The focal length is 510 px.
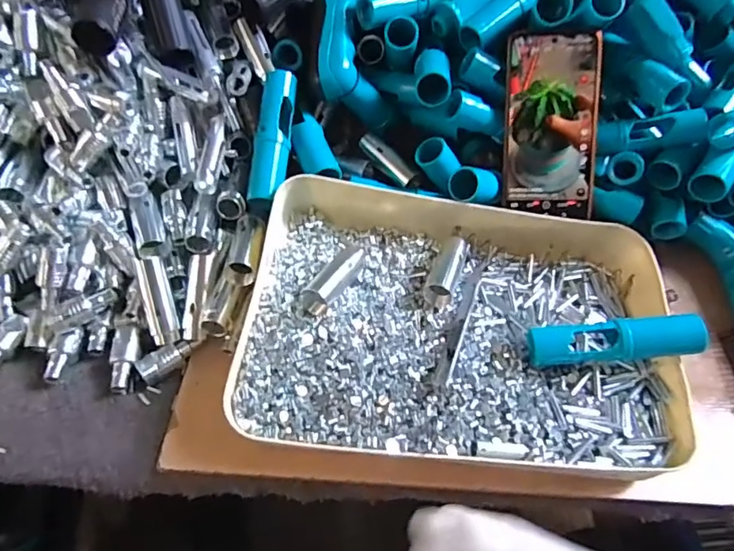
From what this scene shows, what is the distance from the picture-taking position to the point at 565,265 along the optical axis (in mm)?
474

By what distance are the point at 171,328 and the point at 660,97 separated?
0.457 metres

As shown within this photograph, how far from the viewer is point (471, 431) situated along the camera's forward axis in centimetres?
35.3

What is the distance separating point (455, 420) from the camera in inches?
14.01

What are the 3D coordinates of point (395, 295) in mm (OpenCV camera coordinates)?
(24, 17, 426)

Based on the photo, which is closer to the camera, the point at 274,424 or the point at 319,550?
the point at 274,424

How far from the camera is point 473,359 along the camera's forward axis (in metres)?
0.388

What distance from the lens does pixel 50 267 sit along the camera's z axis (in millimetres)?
401

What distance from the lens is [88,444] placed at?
370mm

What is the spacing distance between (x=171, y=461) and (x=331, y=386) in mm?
126

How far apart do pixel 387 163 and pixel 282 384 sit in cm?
23.0

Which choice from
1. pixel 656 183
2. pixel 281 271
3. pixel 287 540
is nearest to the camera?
pixel 281 271

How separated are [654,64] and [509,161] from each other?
14.8 cm

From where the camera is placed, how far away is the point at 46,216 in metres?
0.411

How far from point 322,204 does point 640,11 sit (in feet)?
1.024

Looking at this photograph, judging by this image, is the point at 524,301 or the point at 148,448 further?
the point at 524,301

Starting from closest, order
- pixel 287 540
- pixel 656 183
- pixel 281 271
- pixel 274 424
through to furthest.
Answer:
pixel 274 424
pixel 281 271
pixel 656 183
pixel 287 540

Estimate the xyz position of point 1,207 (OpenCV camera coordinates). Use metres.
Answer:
(-0.298, -0.055, 0.419)

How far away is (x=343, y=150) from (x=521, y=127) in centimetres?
17.6

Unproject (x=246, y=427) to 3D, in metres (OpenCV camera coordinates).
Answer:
(-0.080, 0.102, 0.343)

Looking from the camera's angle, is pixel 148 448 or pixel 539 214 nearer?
pixel 148 448

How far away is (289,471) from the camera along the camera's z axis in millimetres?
369

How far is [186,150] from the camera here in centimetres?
46.0
